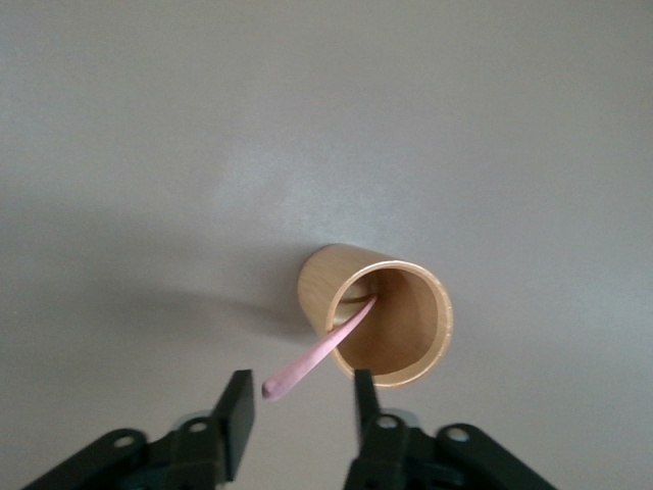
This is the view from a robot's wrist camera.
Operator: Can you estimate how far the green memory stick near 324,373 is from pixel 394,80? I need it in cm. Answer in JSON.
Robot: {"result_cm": null}
